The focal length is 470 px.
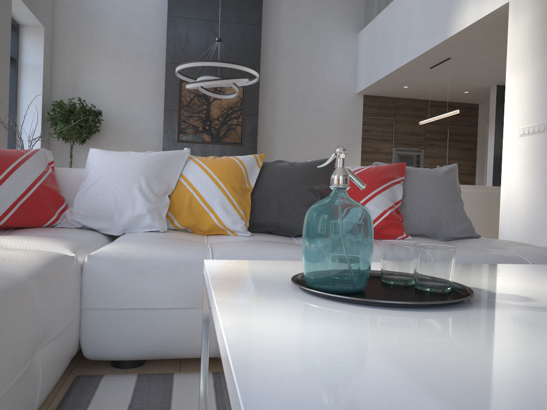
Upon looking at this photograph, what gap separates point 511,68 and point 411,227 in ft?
8.85

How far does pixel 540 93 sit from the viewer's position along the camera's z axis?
3914 millimetres

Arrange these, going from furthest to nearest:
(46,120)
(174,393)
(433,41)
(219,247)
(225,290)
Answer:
1. (46,120)
2. (433,41)
3. (219,247)
4. (174,393)
5. (225,290)

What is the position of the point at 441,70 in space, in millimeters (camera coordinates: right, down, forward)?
(2365, -1891, 6669)

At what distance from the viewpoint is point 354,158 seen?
8346 millimetres

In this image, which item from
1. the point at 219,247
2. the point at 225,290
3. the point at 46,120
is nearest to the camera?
the point at 225,290

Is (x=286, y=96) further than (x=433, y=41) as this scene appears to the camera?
Yes

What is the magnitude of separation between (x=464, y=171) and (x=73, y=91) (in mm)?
6899

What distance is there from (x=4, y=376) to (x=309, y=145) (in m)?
7.54

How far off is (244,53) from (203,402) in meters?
7.10

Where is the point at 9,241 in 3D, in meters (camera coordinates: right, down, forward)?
(-0.87, 0.12, 1.57)

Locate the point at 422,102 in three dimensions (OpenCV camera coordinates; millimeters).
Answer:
(2697, -1858, 8559)

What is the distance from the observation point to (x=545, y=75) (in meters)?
3.86

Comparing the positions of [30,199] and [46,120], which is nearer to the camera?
[30,199]

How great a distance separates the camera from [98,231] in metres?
2.17

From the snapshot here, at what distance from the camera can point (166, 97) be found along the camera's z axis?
7.44m

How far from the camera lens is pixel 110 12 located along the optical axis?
757 cm

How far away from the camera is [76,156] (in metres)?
7.53

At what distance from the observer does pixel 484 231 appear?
5465 mm

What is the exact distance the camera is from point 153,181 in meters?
2.19

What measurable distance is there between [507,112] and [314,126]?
164 inches

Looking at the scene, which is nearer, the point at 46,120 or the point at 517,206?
the point at 517,206

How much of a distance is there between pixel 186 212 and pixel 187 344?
2.43 ft
